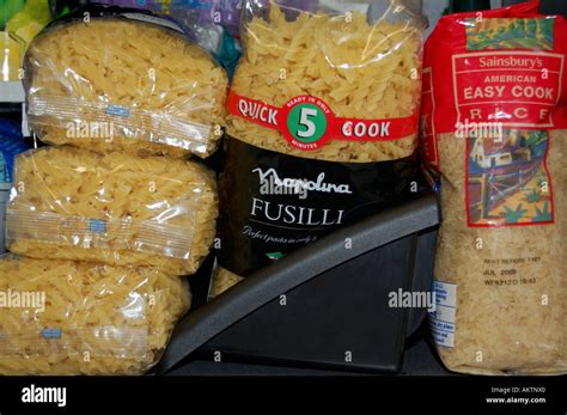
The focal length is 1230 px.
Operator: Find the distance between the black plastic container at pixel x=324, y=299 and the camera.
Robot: 89.3 cm
